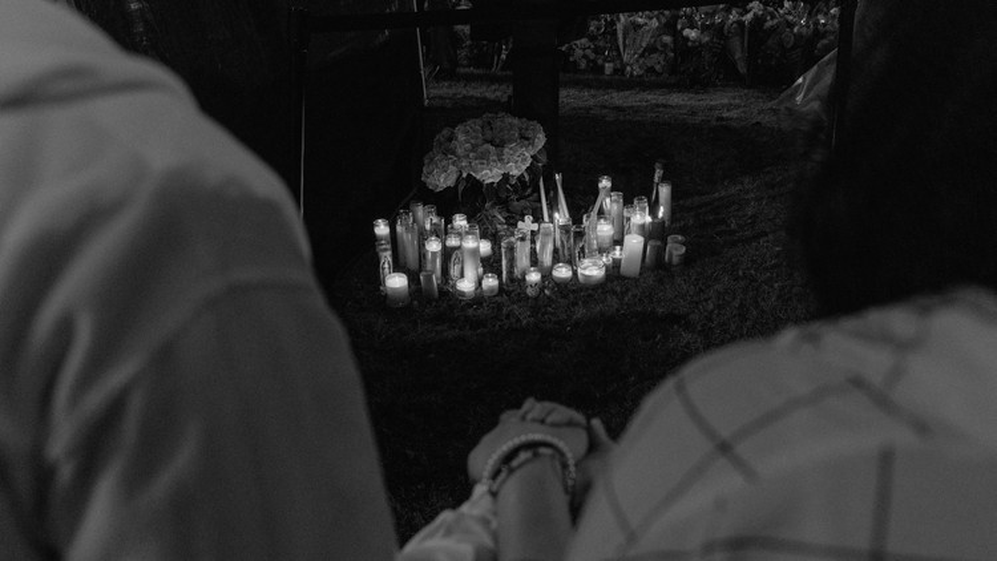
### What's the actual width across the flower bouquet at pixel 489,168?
About 0.39 m.

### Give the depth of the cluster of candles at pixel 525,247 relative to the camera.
About 3.45 m.

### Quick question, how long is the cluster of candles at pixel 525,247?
About 0.93 m.

